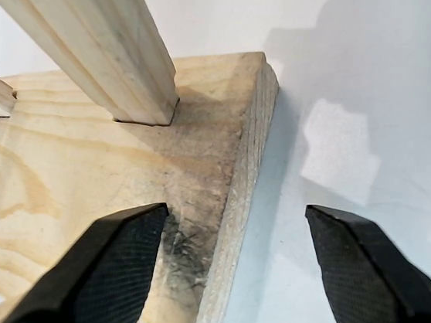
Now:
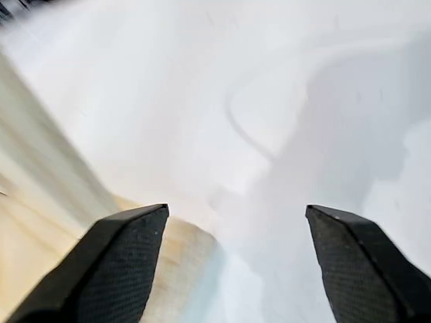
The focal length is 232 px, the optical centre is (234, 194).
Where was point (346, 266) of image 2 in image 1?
on the gripper
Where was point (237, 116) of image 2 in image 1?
out of view
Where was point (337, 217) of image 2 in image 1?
on the gripper
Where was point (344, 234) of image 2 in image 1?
on the gripper
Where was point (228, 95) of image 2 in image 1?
out of view
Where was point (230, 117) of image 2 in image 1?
out of view
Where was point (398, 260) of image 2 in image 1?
on the gripper
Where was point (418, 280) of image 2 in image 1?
on the gripper
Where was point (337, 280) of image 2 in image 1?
on the gripper
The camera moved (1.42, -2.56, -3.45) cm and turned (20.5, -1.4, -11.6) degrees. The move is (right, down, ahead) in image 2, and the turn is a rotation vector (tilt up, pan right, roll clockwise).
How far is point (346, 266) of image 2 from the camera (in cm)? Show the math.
Same point in image 1: it moves with the camera, so can't triangulate
Depth by eye: about 6.9 cm
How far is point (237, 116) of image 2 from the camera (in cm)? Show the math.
Same point in image 1: out of view, so can't triangulate
Depth by eye: about 19.5 cm
